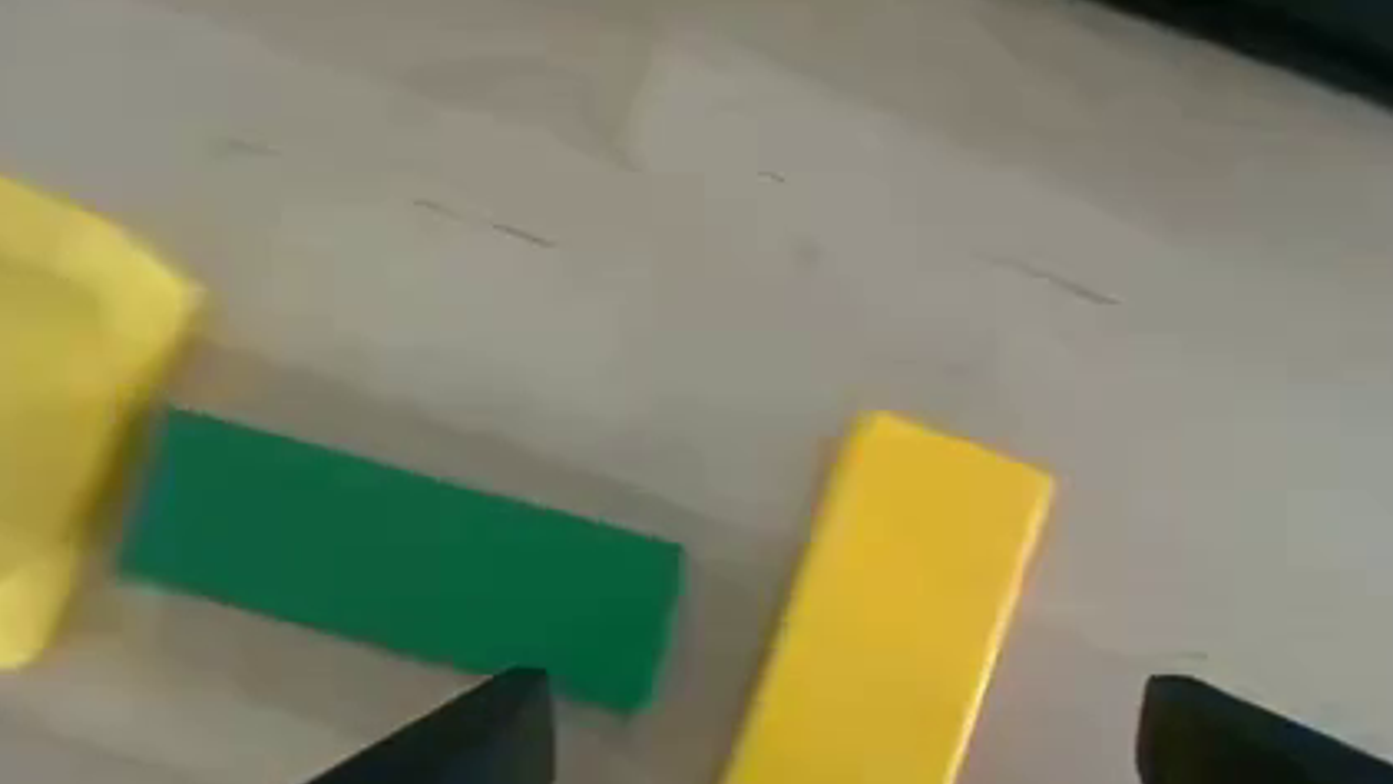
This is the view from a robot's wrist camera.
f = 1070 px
The real-world width of the adjacent green bar at (402, 557) is close to 2.4 centimetres.
From one end to the other, the adjacent green bar at (402, 557) is roughly 7.5 centimetres.
The camera is separated from the yellow bar at (855, 745) by 14.1 centimetres.
